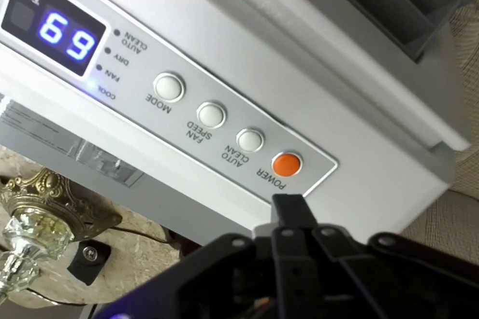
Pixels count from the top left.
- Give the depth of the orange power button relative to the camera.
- 207 mm
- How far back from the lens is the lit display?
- 171 mm
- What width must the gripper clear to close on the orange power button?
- 18 mm
